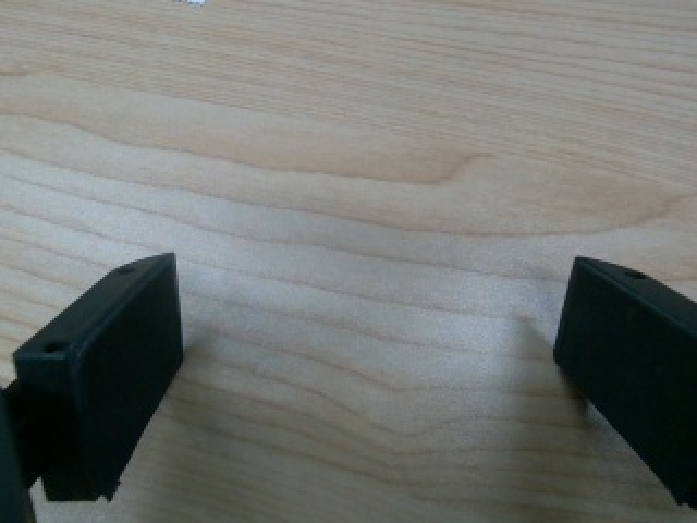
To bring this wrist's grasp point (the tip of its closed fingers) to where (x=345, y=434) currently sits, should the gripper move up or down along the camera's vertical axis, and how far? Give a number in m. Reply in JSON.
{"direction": "down", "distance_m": 0.040}

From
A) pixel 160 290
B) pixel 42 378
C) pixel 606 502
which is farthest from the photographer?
pixel 606 502

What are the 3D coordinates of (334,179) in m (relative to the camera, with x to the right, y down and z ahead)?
(-0.005, -0.026, 0.149)

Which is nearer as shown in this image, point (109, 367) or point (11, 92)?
point (109, 367)

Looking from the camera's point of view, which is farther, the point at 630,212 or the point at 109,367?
the point at 630,212

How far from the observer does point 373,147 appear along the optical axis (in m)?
0.153

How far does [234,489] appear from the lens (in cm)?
12.4

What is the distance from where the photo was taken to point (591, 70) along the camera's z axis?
162 millimetres

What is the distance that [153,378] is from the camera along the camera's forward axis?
0.086 metres

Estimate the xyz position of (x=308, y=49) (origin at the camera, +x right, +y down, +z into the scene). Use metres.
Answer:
(-0.014, -0.074, 0.164)

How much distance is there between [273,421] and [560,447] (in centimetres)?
7.7

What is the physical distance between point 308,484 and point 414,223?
80 mm

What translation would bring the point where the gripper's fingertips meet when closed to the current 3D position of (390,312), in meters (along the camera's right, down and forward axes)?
(0.010, 0.008, 0.025)

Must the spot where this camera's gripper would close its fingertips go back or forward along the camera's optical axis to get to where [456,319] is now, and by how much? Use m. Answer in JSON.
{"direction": "forward", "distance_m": 0.025}

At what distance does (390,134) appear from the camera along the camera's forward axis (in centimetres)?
15.4

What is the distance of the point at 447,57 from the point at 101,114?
119 millimetres

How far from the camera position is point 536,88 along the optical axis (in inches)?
6.30

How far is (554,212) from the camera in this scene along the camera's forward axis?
0.147 meters

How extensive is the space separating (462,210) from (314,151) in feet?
0.164

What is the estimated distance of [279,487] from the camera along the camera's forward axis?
0.408 feet

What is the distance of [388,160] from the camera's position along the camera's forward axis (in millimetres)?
151

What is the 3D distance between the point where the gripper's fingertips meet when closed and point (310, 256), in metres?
0.033

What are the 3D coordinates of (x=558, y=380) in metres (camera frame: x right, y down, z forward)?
(0.058, 0.033, 0.133)

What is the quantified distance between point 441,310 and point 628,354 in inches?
2.32

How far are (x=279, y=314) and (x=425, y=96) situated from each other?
0.086 m

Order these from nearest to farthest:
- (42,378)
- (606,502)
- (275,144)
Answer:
(42,378), (606,502), (275,144)

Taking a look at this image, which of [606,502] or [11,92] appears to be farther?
[11,92]
